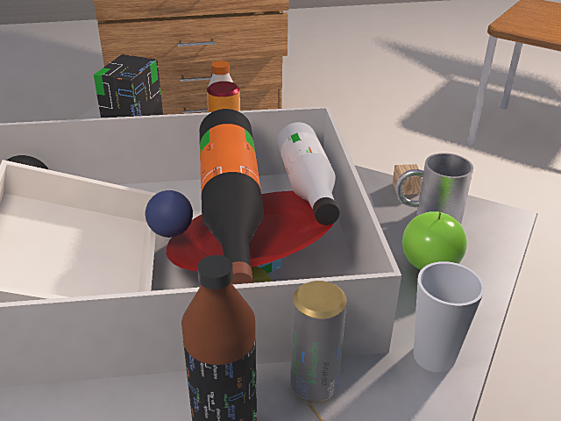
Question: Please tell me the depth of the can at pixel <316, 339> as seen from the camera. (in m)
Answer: It's roughly 0.629m from the lens.

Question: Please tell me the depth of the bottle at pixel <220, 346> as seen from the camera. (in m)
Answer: It's roughly 0.553m from the lens.

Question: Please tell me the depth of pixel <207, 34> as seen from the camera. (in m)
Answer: It's roughly 2.172m from the lens.

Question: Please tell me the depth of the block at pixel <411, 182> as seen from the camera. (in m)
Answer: It's roughly 1.001m from the lens.

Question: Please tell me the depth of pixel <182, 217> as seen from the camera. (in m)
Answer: It's roughly 0.791m from the lens.

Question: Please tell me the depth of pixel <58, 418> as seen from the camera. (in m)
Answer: It's roughly 0.666m from the lens.

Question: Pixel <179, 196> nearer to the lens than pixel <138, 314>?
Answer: no

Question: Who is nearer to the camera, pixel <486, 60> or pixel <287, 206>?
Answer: Pixel <287, 206> is closer to the camera.

